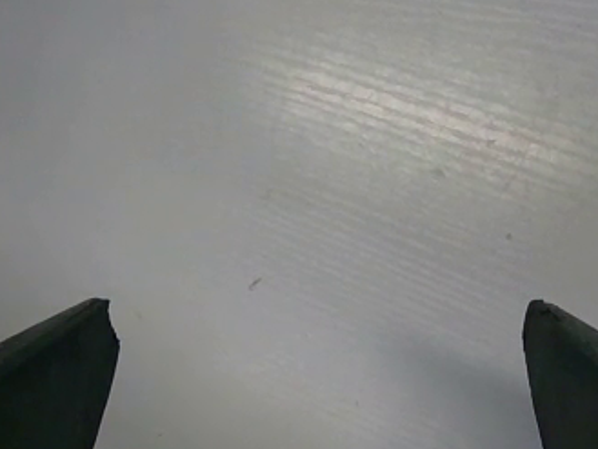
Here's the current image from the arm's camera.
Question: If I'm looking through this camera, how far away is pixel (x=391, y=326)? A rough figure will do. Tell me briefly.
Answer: Around 25 cm.

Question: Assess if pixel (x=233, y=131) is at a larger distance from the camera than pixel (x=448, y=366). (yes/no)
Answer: yes

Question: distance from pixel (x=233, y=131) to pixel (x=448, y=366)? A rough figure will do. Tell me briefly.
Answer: 12 cm or so.

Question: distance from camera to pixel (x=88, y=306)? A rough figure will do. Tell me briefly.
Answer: 14 cm from the camera.

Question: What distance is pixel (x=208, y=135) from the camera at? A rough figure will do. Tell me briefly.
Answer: 29 cm from the camera.

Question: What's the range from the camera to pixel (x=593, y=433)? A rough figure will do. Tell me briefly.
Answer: Its depth is about 10 cm.

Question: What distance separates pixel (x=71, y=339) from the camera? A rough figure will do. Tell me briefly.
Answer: 13 cm.

